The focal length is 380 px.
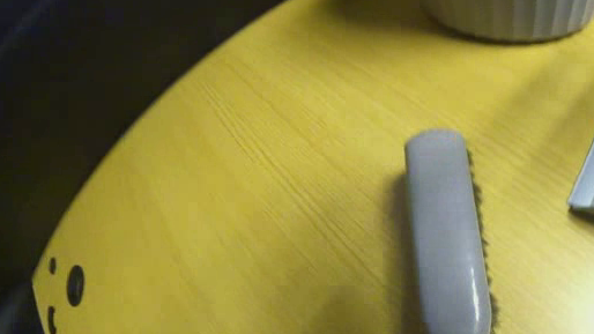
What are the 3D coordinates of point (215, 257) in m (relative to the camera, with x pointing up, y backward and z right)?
(-0.076, -0.288, -0.069)

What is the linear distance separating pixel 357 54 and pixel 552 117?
0.620 ft

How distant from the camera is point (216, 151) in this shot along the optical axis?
350mm

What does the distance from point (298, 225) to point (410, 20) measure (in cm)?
25.0

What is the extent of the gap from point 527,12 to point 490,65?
0.063 meters

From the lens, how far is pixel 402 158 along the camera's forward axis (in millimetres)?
254

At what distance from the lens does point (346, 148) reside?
0.926 feet

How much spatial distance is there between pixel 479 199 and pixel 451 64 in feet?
0.475

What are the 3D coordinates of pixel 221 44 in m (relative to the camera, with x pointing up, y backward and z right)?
(0.179, -0.463, -0.113)

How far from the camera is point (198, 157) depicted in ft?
1.176

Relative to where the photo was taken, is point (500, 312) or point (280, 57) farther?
point (280, 57)

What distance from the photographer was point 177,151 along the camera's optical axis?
37.7 centimetres

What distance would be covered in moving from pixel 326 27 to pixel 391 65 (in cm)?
11.5

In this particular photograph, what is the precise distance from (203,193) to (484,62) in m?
0.271

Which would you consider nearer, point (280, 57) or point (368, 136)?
point (368, 136)

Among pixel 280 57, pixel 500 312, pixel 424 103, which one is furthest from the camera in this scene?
pixel 280 57

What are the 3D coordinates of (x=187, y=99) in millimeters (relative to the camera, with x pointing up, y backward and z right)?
(90, -424, -135)

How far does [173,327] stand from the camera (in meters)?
0.277

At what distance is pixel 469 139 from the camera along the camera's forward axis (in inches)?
9.40

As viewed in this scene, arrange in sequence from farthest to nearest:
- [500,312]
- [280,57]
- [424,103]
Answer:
[280,57]
[424,103]
[500,312]

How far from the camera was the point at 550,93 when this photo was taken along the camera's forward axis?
23.1 cm

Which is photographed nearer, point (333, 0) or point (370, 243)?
point (370, 243)

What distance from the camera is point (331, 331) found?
0.216 meters
